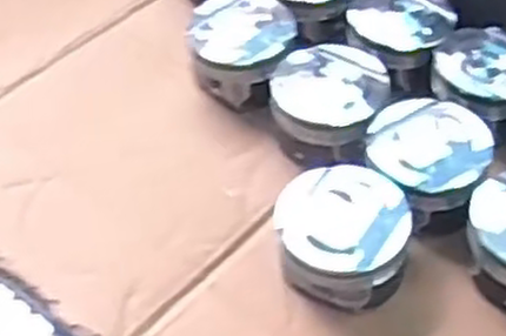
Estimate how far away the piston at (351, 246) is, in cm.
60.1
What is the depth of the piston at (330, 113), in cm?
68.4
